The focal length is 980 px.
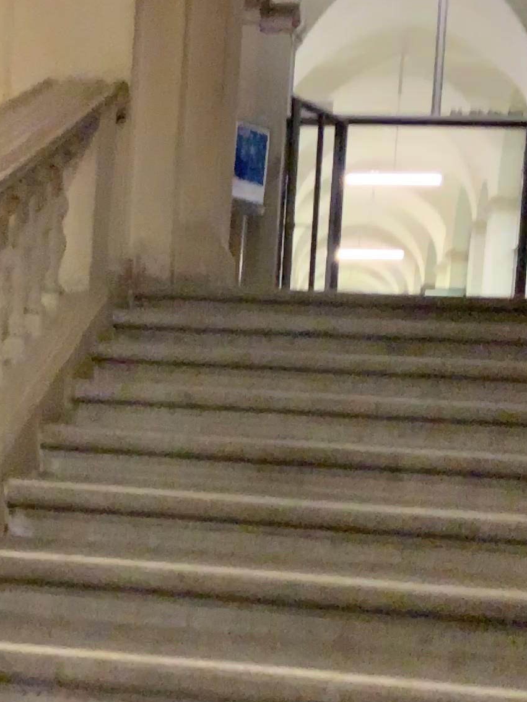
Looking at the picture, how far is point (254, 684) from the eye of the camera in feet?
6.94

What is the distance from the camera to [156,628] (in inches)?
92.4

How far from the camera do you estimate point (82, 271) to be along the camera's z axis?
12.9ft

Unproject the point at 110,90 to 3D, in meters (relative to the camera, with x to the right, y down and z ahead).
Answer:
(-0.64, -1.08, 4.15)

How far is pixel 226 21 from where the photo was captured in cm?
473

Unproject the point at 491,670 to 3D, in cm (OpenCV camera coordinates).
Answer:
(52, 73, 223)

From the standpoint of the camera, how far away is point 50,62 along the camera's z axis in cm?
437

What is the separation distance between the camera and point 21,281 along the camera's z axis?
331 centimetres

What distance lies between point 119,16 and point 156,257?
1.04m

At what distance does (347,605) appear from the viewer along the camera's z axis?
8.18 feet

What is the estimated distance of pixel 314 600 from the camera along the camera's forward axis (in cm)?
249

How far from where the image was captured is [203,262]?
181 inches

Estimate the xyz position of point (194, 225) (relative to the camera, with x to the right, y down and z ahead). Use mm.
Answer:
(-321, -577, 4587)
